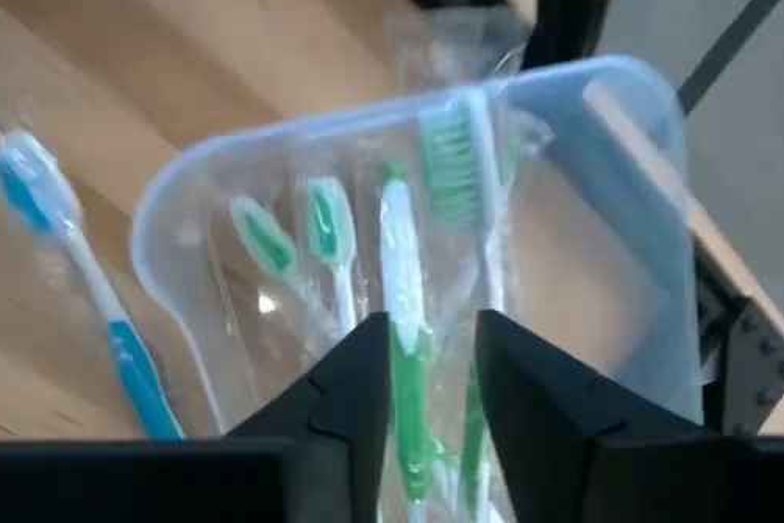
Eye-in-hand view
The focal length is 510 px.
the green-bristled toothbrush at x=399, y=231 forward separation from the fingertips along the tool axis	6.1 cm.
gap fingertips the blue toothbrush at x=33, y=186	12.4 cm.
